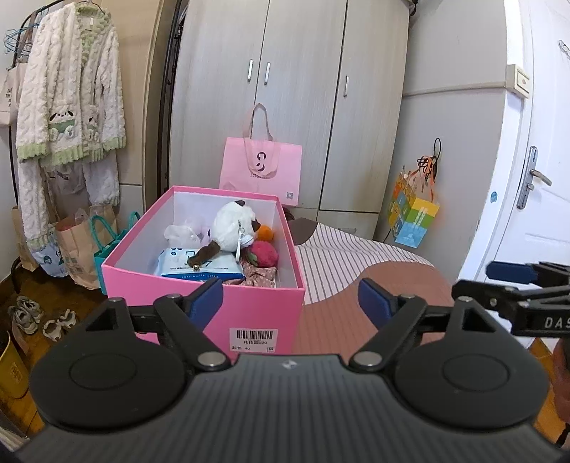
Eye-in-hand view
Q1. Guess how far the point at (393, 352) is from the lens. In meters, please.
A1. 0.06 meters

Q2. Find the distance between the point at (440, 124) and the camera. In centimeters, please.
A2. 89 centimeters

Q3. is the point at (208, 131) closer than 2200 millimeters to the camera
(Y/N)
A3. Y

